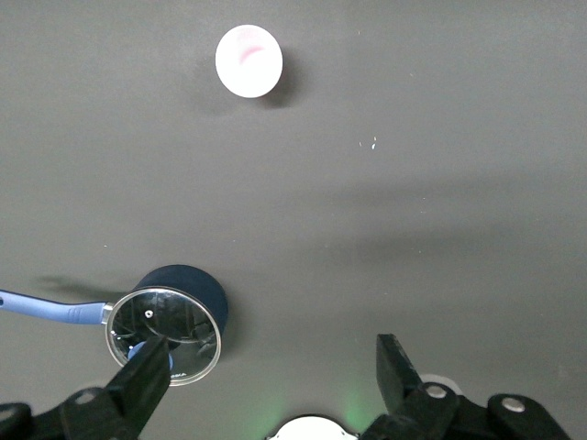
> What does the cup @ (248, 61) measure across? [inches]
3.0 in
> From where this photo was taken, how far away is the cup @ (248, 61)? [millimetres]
473 mm
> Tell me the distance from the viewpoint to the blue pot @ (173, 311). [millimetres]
529 mm
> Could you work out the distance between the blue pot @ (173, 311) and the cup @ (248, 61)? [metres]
0.371 m
